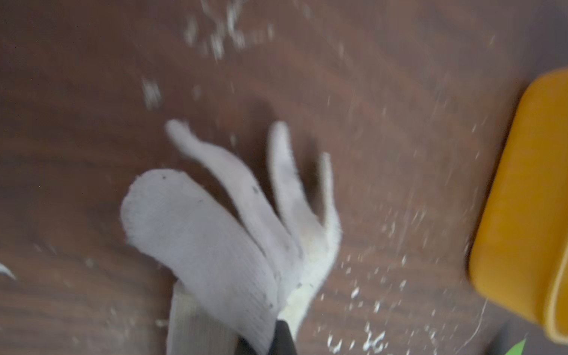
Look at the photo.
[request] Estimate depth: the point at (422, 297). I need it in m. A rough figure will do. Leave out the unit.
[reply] 0.25
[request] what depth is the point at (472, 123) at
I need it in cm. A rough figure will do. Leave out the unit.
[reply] 25
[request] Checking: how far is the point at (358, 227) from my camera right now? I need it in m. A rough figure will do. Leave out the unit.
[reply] 0.20
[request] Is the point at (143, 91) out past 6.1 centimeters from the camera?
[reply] Yes.
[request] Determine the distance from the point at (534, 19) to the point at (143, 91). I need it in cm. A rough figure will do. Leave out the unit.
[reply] 37
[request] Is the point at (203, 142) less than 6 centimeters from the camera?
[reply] No.
